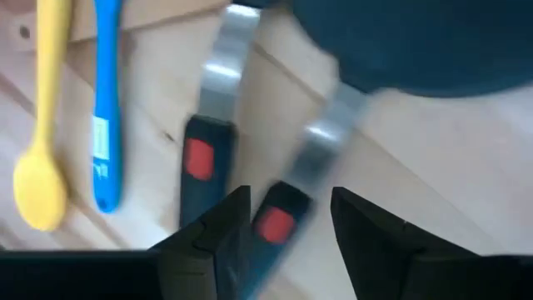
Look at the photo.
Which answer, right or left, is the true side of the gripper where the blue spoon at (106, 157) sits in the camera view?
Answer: left
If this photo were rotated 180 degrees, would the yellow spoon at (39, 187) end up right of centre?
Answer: yes
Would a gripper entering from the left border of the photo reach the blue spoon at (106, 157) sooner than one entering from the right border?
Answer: yes
